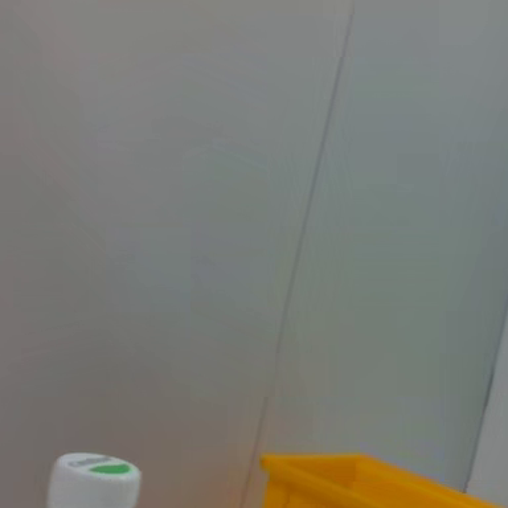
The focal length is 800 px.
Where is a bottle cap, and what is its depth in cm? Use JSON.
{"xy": [94, 488], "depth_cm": 28.1}
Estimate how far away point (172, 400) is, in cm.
62.8
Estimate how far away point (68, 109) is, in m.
0.514
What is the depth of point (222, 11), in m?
0.599
